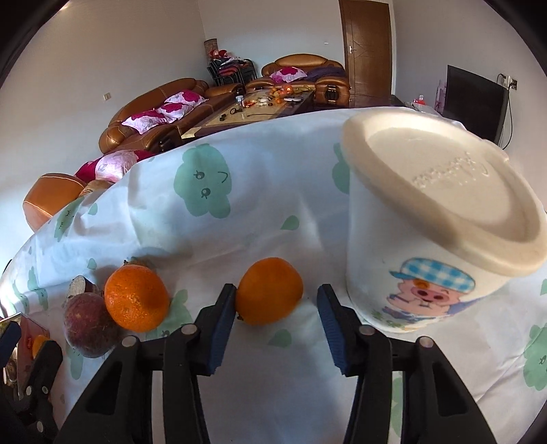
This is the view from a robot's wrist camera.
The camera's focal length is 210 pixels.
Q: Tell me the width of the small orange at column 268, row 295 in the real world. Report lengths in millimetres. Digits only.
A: 40
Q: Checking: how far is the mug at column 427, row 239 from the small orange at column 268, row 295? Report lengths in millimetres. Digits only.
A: 79
